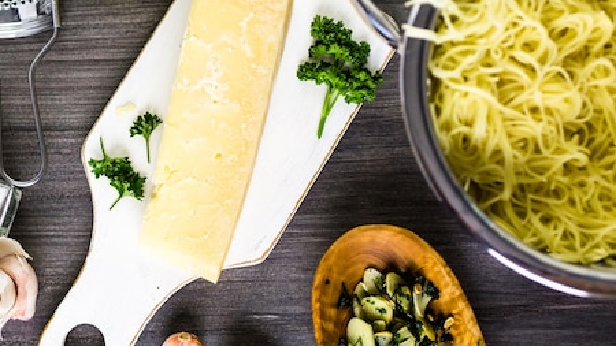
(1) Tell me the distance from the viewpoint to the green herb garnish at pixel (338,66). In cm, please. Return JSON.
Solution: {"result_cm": 60.1}
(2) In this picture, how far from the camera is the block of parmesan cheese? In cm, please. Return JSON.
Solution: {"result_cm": 60.1}
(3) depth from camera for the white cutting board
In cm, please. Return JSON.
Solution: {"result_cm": 61.1}
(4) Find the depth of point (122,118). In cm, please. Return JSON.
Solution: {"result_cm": 61.3}
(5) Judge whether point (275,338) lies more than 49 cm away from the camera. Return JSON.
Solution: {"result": true}
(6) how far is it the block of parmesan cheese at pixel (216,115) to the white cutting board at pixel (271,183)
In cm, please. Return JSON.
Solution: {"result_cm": 4.7}
